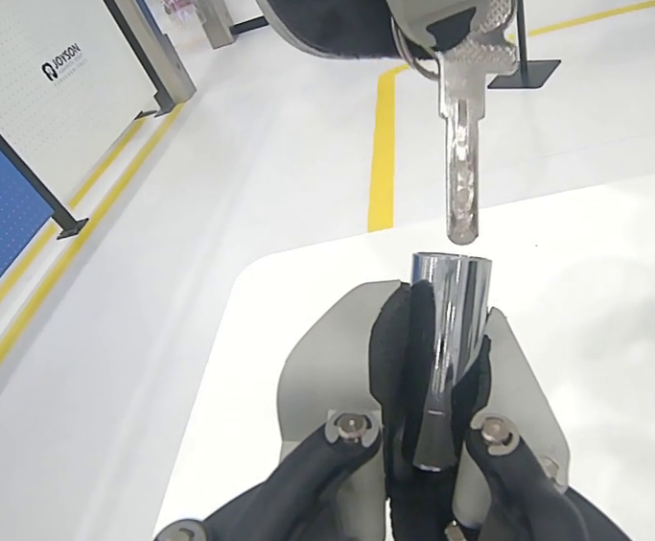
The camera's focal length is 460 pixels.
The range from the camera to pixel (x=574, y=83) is 210cm.
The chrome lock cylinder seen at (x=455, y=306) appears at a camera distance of 10cm.
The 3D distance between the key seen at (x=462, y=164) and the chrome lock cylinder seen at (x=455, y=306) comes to 3cm.
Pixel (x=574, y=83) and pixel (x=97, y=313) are 235cm apart.
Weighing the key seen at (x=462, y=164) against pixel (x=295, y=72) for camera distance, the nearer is the key seen at (x=462, y=164).
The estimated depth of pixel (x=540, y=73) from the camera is 229cm.
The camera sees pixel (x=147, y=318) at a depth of 182cm.
